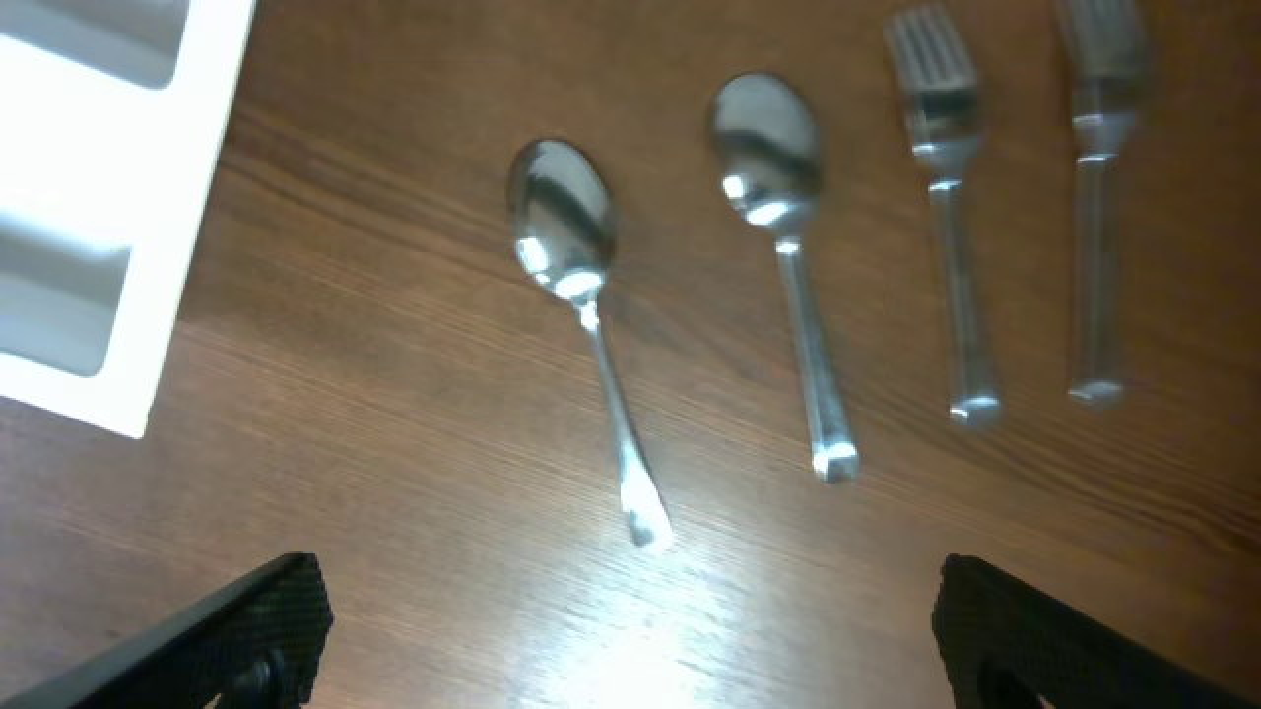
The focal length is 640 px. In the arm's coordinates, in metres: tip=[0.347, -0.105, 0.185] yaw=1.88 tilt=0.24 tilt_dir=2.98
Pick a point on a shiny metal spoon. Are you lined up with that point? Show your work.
Shiny metal spoon: pixel (763, 125)
Spot straight below the gripper: (580, 336)
Gap right in the picture ≈ 0.078 m
Gap up in the picture ≈ 0.090 m
Picture right, in the arm's axes = (cos(yaw), sin(yaw)) = (cos(1.88), sin(1.88)) = (-0.304, 0.953)
Picture up, in the arm's axes = (-sin(yaw), cos(yaw)) = (-0.953, -0.304)
Move = gap right × picture right + gap up × picture up = 0.078 × (-0.304, 0.953) + 0.090 × (-0.953, -0.304) = (-0.109, 0.047) m
Target = tip + move = (0.347, -0.105) + (-0.109, 0.047) = (0.238, -0.058) m
Length of the move = √((-0.109)² + 0.047²) = 0.119 m
Lined up (within 0.02 m)? 0.119 ≥ 0.02, so no
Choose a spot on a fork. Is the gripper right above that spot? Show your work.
Fork: pixel (934, 67)
Spot straight below the gripper: (580, 336)
Gap right in the picture ≈ 0.150 m
Gap up in the picture ≈ 0.114 m
Picture right, in the arm's axes = (cos(yaw), sin(yaw)) = (cos(1.88), sin(1.88)) = (-0.304, 0.953)
Picture up, in the arm's axes = (-sin(yaw), cos(yaw)) = (-0.953, -0.304)
Move = gap right × picture right + gap up × picture up = 0.150 × (-0.304, 0.953) + 0.114 × (-0.953, -0.304) = (-0.154, 0.108) m
Target = tip + move = (0.347, -0.105) + (-0.154, 0.108) = (0.193, 0.003) m
Length of the move = √((-0.154)² + 0.108²) = 0.188 m
Lined up (within 0.02 m)? 0.188 ≥ 0.02, so no
